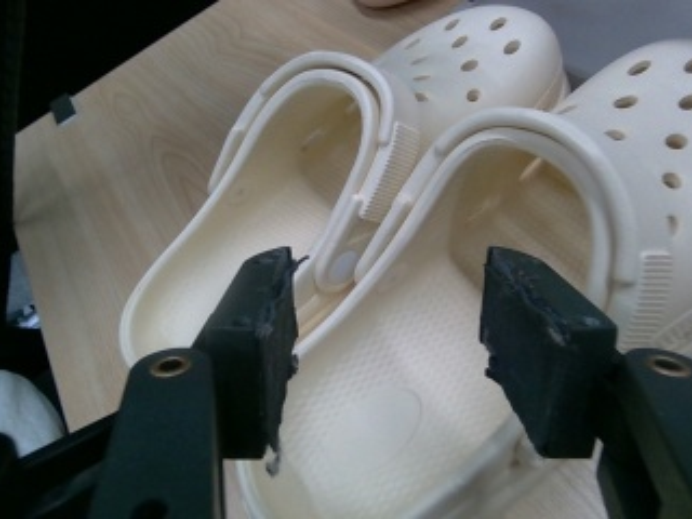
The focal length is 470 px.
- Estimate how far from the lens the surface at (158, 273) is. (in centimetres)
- The estimated depth of the surface at (158, 273) from the camera is 23 centimetres.
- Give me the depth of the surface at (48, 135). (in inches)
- The surface at (48, 135) lies at roughly 17 inches from the camera.
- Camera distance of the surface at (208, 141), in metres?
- Along the camera's viewing axis, the surface at (208, 141) is 0.35 metres out.
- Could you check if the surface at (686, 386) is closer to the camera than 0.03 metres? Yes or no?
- no
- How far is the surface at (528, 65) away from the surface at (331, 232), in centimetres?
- A string stretched from the surface at (528, 65) to the surface at (331, 232) would measure 12 centimetres.
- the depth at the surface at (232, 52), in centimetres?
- The camera sees the surface at (232, 52) at a depth of 42 centimetres.
